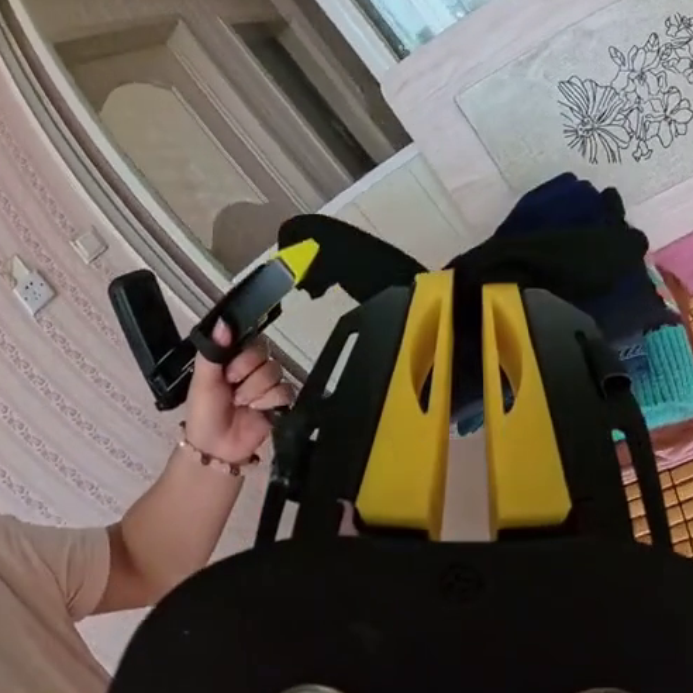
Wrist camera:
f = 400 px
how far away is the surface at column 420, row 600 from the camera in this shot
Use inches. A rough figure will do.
~2 in
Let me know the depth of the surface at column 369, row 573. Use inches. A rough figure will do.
~2 in
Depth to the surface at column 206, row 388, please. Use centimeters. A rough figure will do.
~31 cm
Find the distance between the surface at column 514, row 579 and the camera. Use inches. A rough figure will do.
~2 in
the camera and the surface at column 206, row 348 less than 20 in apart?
yes
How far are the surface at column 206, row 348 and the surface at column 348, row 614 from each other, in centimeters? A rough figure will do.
~26 cm
